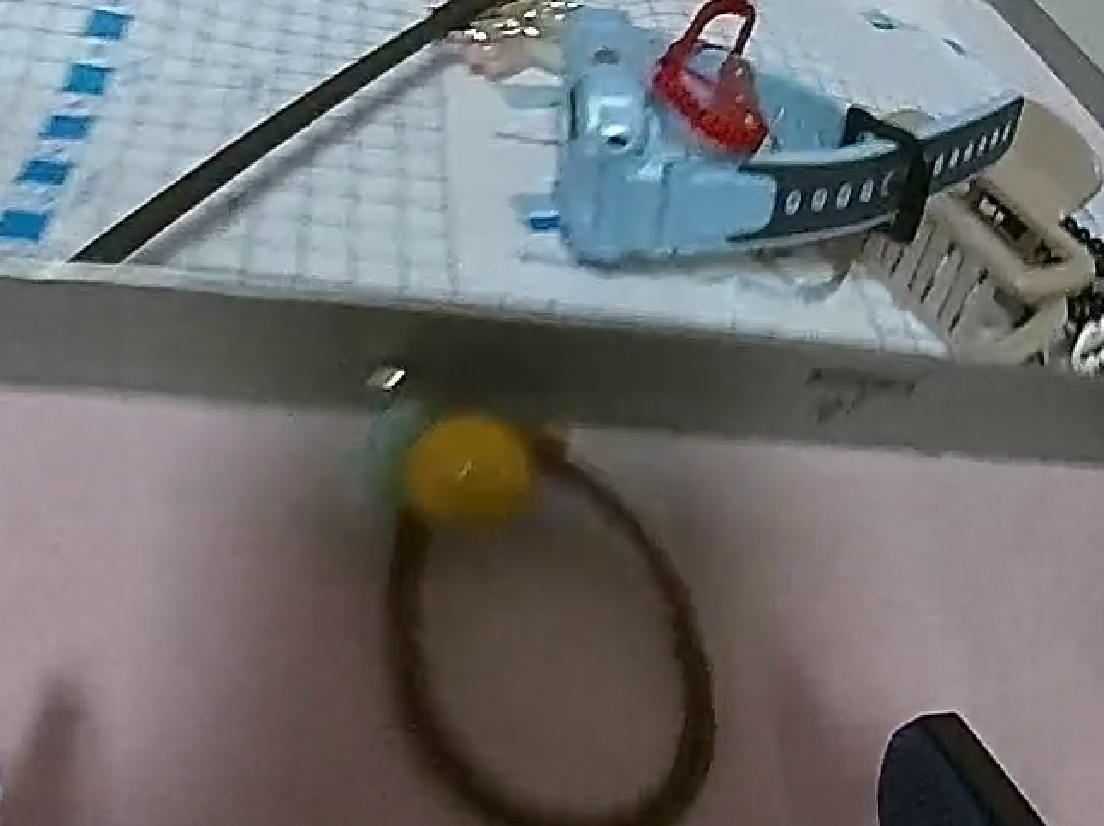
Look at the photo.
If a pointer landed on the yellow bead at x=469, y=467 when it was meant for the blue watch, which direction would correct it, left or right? right
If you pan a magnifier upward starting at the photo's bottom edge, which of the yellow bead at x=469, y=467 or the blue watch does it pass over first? the yellow bead
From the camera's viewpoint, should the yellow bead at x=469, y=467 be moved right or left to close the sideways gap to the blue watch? right
